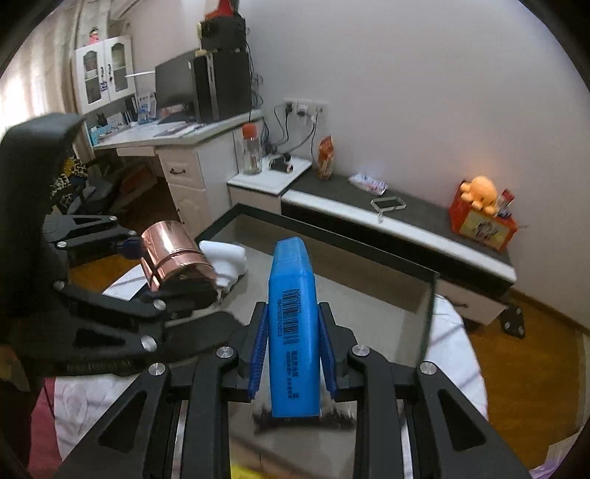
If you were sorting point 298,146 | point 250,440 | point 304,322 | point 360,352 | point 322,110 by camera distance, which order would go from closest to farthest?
point 360,352 → point 304,322 → point 250,440 → point 322,110 → point 298,146

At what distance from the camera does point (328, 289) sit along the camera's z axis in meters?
0.28

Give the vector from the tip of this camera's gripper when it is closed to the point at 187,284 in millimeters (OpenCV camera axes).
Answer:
(-67, -16, 4)

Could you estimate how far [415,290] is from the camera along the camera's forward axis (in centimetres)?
24.2

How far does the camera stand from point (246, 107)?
1021mm

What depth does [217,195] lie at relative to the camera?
1.05 m

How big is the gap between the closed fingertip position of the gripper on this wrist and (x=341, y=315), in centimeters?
13.7

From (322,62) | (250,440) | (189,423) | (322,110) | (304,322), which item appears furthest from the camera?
(322,110)

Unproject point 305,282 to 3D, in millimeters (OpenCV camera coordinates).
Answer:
(7, 15, 113)

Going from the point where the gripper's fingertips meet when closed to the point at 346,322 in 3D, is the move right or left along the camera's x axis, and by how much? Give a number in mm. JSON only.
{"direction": "right", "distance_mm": 62}

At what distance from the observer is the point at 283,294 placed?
0.366ft

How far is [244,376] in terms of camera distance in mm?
69

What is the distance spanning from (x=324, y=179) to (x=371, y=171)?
0.26 meters

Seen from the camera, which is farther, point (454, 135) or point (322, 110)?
point (322, 110)

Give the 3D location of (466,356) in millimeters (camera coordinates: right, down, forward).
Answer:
(213, 125, 192)

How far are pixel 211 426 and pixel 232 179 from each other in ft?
3.78

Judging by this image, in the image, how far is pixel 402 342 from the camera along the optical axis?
218 mm

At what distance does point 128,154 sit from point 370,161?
55.43 inches

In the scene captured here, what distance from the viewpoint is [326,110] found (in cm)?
97.7

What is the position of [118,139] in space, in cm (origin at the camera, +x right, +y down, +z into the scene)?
(-125.6, -83.2, 114.9)

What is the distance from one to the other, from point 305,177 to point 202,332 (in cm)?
106.7

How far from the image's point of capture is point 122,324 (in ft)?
0.30

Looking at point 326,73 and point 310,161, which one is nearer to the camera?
point 326,73

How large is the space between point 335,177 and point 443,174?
578 millimetres

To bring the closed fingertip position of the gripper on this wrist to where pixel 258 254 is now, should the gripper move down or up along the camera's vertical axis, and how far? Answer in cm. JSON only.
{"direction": "up", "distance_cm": 3.4}

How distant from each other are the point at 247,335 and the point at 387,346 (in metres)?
0.19

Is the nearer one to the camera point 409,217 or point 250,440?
point 250,440
